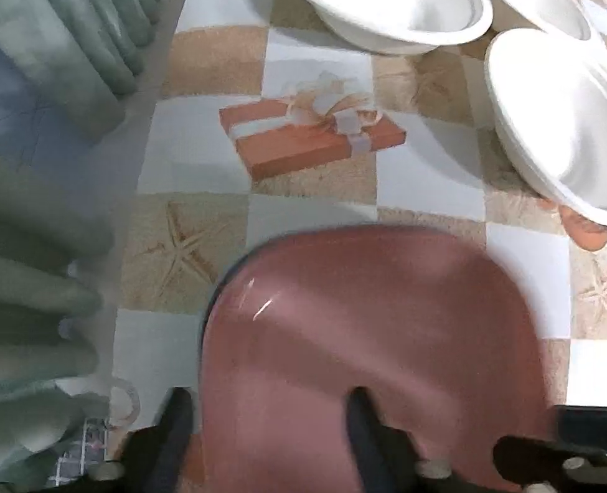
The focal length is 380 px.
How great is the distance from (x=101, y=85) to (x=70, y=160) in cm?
20.4

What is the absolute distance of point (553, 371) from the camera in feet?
0.67

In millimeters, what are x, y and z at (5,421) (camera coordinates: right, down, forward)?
(-470, 261, 418)

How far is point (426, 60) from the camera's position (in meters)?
0.25

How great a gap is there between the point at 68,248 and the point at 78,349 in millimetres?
213

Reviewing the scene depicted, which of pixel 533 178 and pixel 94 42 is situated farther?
pixel 94 42

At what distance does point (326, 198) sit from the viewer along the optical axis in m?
0.21

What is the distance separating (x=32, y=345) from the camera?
0.53m

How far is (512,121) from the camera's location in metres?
0.18

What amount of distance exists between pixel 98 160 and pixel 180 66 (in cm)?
70.4

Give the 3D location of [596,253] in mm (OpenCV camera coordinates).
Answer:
(224, -4, 229)

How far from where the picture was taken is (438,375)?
0.580ft

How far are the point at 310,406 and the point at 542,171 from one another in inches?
6.87

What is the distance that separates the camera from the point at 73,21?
0.56m

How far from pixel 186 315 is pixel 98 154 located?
0.79 meters

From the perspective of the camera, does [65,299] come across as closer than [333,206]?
No

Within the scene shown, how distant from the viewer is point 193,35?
233 millimetres

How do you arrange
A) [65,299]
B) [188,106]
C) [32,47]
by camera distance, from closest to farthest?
[188,106] → [32,47] → [65,299]

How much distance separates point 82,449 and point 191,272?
56.1 centimetres

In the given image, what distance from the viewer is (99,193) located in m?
0.78

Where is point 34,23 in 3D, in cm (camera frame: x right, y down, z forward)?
(-42.9, -40.0, 44.0)

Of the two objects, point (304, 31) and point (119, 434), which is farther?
point (304, 31)

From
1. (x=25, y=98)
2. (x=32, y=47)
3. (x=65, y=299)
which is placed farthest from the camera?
(x=25, y=98)
